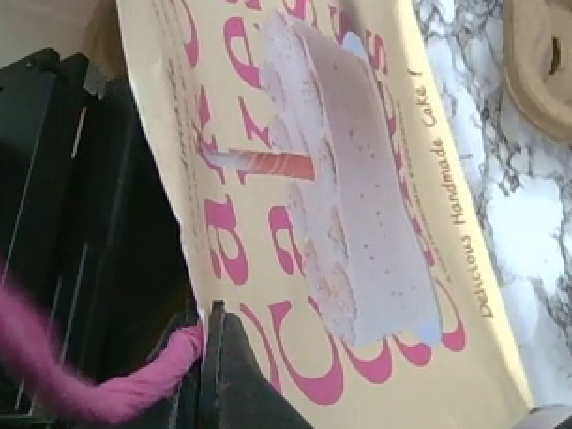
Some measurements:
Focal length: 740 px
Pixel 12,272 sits 150 millimeters from the camera.
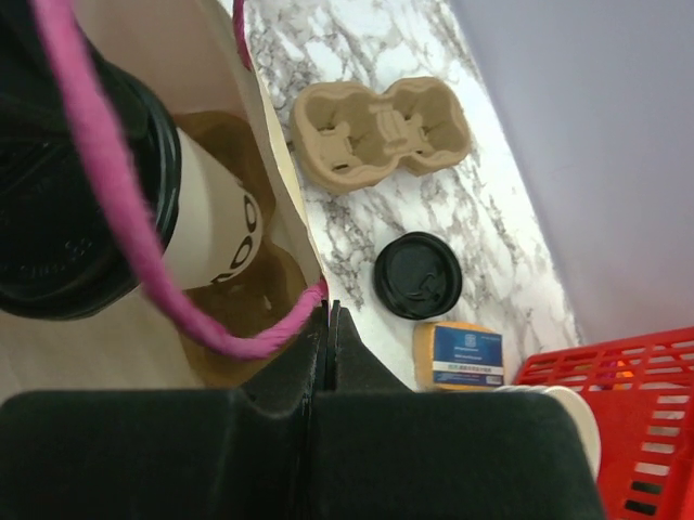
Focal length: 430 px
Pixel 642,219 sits 513 millimeters from the camera.
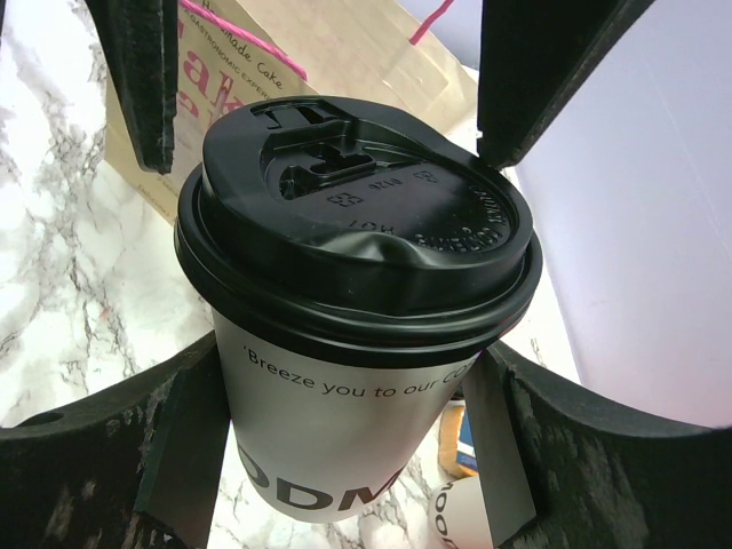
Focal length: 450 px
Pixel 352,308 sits 82 millimeters from the camera.
